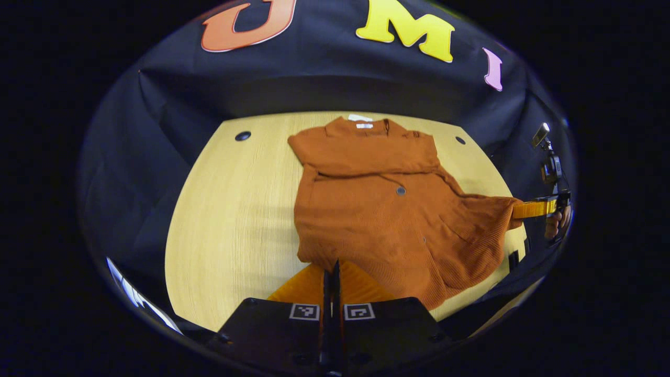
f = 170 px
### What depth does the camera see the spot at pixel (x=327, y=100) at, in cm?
39.2cm

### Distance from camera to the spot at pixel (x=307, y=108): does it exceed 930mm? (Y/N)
N

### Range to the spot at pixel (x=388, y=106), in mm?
421mm

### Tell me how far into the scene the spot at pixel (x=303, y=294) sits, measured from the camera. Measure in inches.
3.1in

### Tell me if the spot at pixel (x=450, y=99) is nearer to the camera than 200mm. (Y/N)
N

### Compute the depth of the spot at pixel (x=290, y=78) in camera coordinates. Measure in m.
0.307m

